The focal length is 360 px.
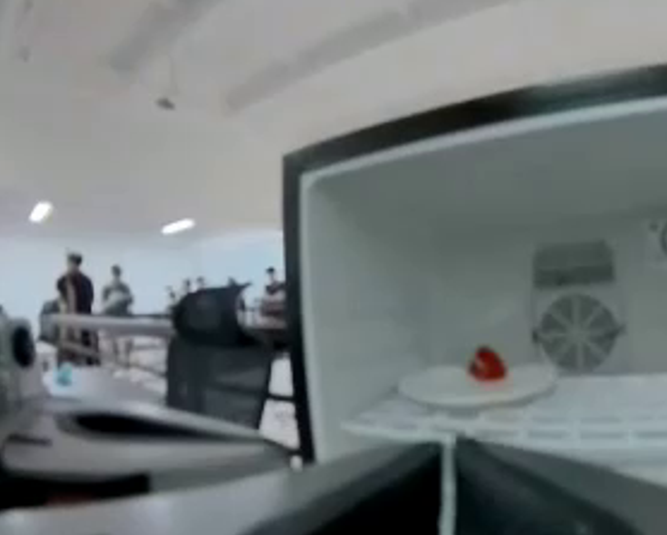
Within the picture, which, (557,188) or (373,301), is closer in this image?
(557,188)

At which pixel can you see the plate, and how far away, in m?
[476,392], 0.285 m

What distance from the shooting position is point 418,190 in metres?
0.286

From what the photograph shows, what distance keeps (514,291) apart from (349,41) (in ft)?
11.071

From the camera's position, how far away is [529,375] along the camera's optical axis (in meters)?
0.309

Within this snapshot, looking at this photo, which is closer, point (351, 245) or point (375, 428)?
point (375, 428)

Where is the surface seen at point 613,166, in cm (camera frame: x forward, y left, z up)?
(20.0, -19.3, 7.5)

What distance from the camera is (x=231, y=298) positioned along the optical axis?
102.2cm

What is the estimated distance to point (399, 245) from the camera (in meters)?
0.371

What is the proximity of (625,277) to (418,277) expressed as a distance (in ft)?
0.757

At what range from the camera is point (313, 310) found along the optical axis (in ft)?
0.928

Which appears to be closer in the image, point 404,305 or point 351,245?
point 351,245

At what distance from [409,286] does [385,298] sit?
4.7 cm

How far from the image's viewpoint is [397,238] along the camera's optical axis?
0.366 metres

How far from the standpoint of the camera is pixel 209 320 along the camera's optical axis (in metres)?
1.067

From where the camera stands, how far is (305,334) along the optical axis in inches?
11.23

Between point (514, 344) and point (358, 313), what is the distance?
0.194m

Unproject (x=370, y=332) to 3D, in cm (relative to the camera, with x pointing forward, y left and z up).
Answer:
(32.8, -3.2, -5.9)
